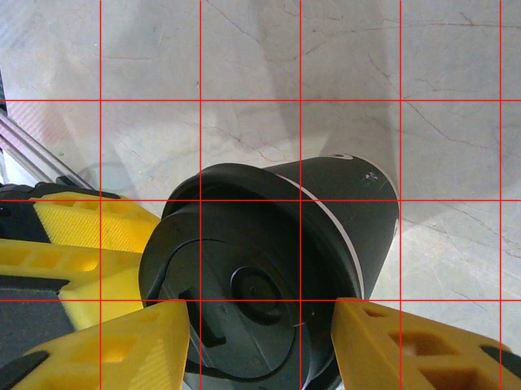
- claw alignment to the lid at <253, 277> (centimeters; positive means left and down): [0.2, -0.9]
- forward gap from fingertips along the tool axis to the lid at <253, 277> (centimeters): 0.6
